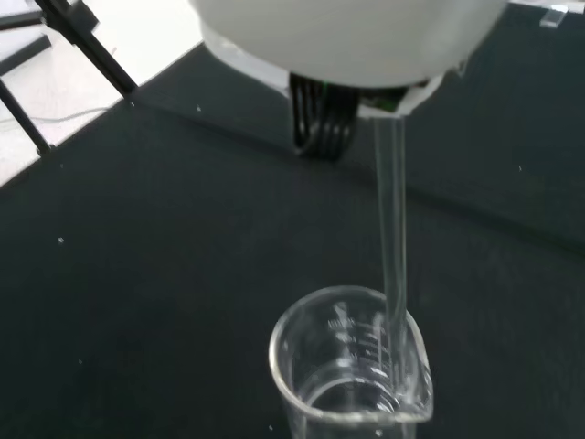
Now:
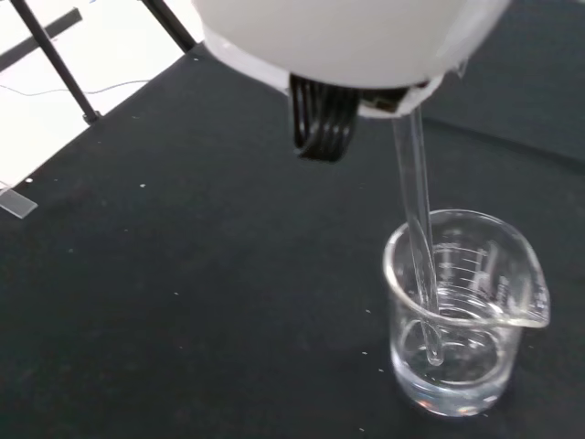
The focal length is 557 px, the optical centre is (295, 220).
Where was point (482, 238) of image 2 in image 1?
[378, 315]
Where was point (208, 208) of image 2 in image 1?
[128, 264]
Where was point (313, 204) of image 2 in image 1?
[235, 261]
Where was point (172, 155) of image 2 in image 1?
[96, 207]
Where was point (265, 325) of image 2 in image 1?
[173, 396]
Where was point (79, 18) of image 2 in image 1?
[48, 46]
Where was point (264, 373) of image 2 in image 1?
out of view
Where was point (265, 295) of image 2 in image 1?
[176, 363]
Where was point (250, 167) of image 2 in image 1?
[176, 221]
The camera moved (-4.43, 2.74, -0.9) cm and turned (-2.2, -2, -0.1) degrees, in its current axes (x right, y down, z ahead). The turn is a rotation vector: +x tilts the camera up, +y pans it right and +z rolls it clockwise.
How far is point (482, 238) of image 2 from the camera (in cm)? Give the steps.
Same point in image 1: (378, 315)
Lens distortion: small
With the camera's turn undone = (378, 315) rotated by (2.2, 2, 0.1) degrees = (397, 294)
Disparity in x = 397 - 482 = -85 px
Pixels from centre = 397 - 295 = 102 px
Depth = (focal length * move right - pixels from centre * move ahead) / disparity = (557 * (-4.43) - 102 * (-0.9)) / (-85) = (-2467.51 - (-91.8)) / (-85) = -2375.71 / (-85) = 27.9 cm
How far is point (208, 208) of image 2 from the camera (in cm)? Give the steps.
Same point in image 1: (128, 264)
Lens distortion: small
With the camera's turn undone = (128, 264) rotated by (2.2, 2, 0.1) degrees = (149, 242)
Disparity in x = 149 - 208 = -59 px
Pixels from centre = 149 - 295 = -146 px
Depth = (focal length * move right - pixels from centre * move ahead) / disparity = (557 * (-4.43) - (-146) * (-0.9)) / (-59) = (-2467.51 - 131.4) / (-59) = -2598.91 / (-59) = 44.0 cm
